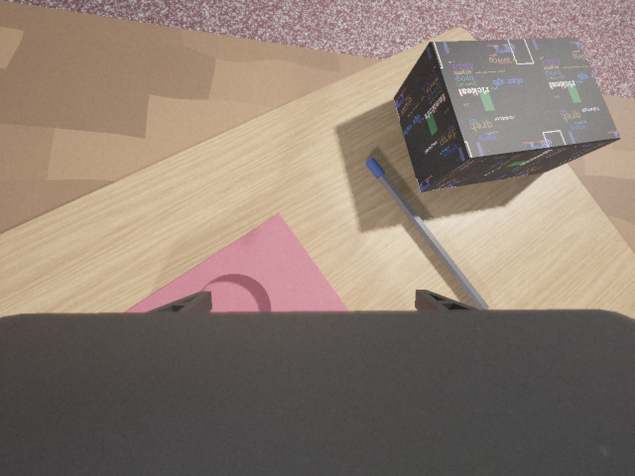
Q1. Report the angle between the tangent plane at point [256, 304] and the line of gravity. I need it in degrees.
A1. Approximately 90°

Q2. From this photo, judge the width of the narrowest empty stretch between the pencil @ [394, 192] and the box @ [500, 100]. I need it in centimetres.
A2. Approximately 1.5cm

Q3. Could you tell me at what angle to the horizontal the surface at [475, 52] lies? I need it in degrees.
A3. Approximately 0°

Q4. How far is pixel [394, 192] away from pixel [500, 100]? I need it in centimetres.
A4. Approximately 8.2cm

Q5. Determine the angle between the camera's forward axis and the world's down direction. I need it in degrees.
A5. Approximately 16°

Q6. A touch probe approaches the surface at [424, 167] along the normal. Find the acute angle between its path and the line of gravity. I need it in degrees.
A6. Approximately 90°

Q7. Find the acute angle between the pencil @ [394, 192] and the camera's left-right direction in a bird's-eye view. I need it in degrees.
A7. Approximately 53°

